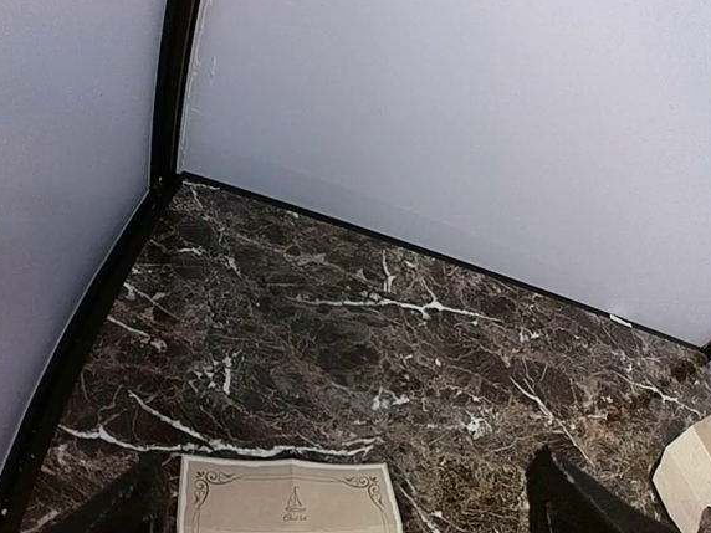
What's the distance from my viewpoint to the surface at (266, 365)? about 0.397 meters
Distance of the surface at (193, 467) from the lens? about 0.308 meters
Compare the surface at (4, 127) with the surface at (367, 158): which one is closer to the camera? the surface at (4, 127)
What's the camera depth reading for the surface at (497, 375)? about 0.491 meters
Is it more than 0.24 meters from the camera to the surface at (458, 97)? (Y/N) Y
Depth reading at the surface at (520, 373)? about 0.506 meters
